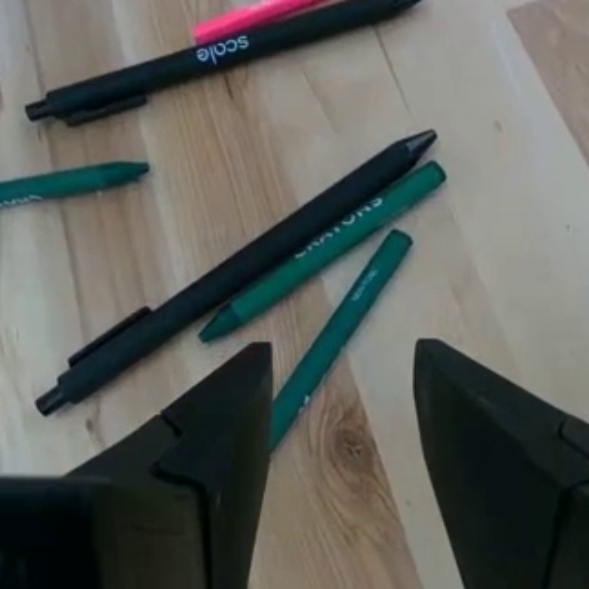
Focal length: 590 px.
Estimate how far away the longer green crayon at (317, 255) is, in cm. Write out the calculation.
Actual span ≈ 8.8 cm
Endpoints: (200, 338), (441, 169)
Span in pixels = √((441 - 200)² + (338 - 169)²) = 294 px
Distance from the camera = focal length × actual span / span in pixels = 590 × 8.8 / 294 = 17.7 cm
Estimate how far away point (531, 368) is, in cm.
16.2
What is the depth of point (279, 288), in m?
0.174
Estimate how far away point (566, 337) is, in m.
0.164
